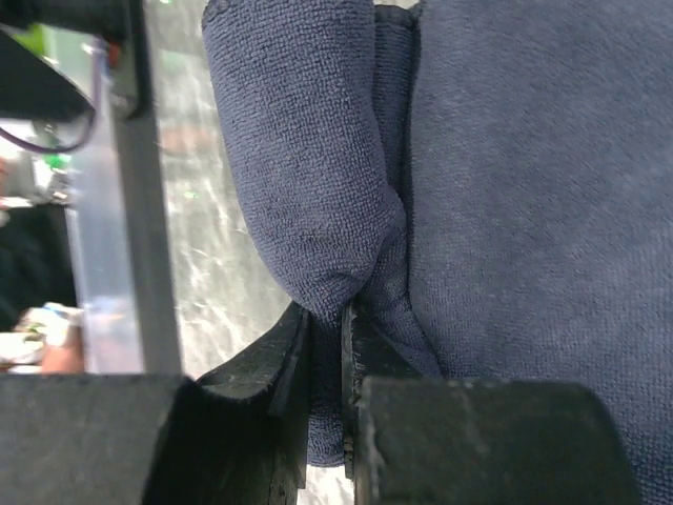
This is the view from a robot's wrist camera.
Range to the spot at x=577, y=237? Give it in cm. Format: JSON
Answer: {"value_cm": 10.1}
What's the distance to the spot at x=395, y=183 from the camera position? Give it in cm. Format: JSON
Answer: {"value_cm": 13.6}
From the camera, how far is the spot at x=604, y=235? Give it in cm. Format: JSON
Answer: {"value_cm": 9.7}
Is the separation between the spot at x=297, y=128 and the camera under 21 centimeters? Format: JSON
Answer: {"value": true}
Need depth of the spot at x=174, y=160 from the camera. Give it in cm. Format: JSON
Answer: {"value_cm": 32.1}
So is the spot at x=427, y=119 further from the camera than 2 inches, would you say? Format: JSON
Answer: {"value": true}
